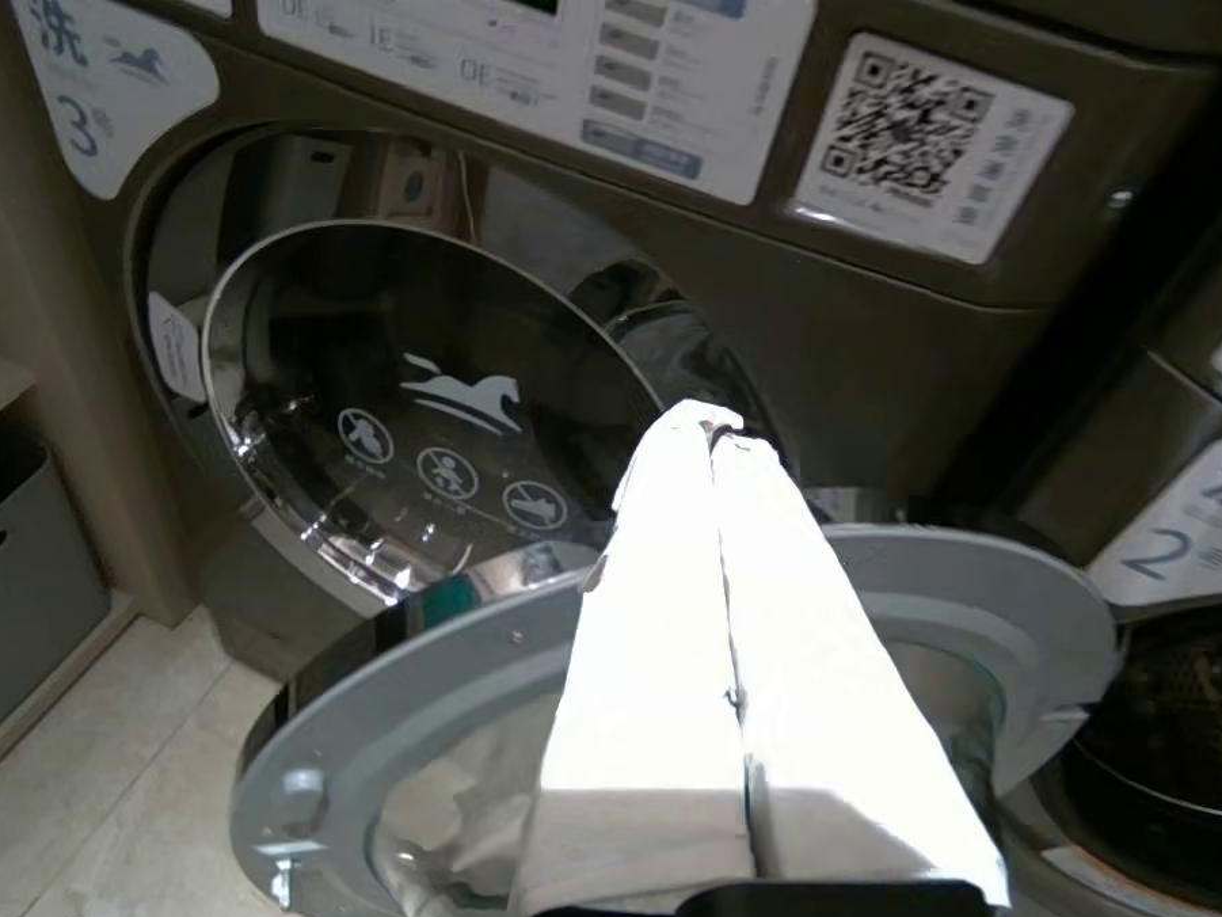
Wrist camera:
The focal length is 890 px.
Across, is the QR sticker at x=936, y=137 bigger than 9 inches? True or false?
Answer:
False.
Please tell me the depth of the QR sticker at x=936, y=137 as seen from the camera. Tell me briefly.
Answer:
Estimated at 15.4 inches.
